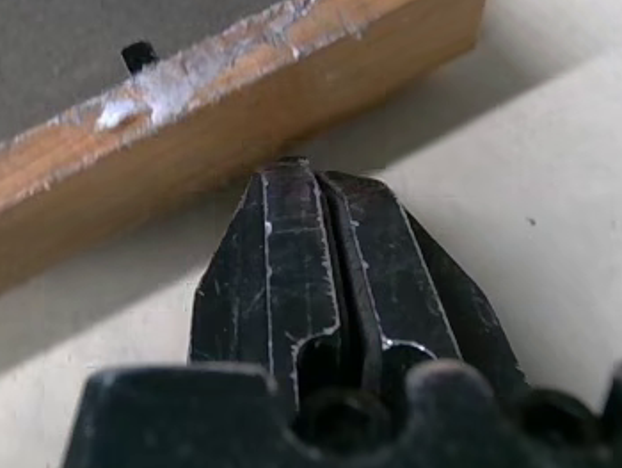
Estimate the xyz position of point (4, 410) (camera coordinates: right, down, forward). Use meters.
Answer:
(-0.046, 0.027, 0.106)

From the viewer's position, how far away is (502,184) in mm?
117

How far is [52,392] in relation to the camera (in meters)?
0.106

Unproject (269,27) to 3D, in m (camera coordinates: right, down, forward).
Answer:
(-0.006, -0.032, 0.105)

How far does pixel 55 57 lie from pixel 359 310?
77 millimetres

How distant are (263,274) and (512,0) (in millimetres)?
89

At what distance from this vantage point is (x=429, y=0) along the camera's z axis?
103mm

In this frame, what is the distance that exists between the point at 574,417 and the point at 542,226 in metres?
0.054

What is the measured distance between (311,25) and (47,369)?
0.216ft

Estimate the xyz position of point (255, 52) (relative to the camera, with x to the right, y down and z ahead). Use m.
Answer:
(-0.008, -0.027, 0.101)

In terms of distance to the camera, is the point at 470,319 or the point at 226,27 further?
the point at 226,27

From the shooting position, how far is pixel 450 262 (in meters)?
0.086

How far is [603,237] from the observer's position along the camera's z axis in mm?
112

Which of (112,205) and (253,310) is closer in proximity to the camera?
(253,310)

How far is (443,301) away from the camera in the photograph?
0.073 metres

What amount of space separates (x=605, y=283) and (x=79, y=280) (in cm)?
8.1

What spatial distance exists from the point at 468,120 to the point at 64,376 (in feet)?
0.258

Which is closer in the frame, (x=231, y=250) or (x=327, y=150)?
(x=231, y=250)

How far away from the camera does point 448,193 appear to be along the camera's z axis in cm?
11.6

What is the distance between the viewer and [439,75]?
12.6cm

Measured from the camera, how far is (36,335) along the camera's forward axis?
0.109m
